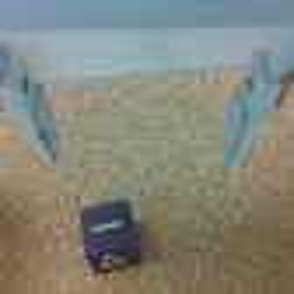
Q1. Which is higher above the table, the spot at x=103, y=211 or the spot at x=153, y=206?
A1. The spot at x=103, y=211

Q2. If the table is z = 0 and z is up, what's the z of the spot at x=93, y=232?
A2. 1.4 in

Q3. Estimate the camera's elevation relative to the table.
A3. 10.1 in

